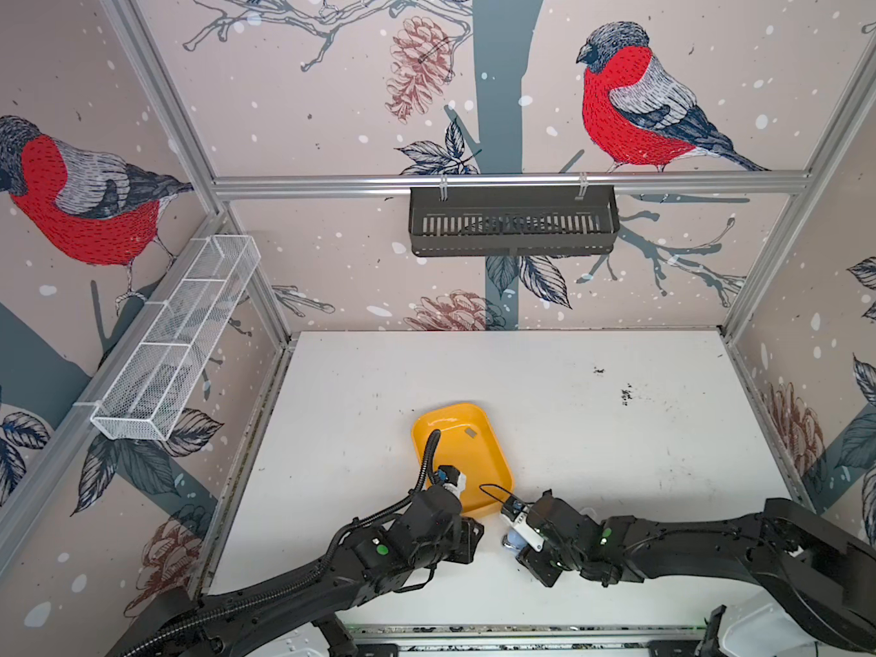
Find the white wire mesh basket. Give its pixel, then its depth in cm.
(146, 388), 72.6 cm
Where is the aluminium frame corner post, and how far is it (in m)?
(154, 73), 0.777 m
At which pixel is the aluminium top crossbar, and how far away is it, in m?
(201, 185), 0.926 m
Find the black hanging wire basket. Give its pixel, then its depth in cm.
(511, 221), 105.8 cm
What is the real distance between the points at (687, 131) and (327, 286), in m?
0.867
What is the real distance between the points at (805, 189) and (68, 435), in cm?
131.0
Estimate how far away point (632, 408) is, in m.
1.086
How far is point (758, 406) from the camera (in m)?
1.141
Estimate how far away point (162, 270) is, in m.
0.847
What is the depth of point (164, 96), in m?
0.803
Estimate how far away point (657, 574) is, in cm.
58.7
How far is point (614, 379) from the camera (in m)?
1.134
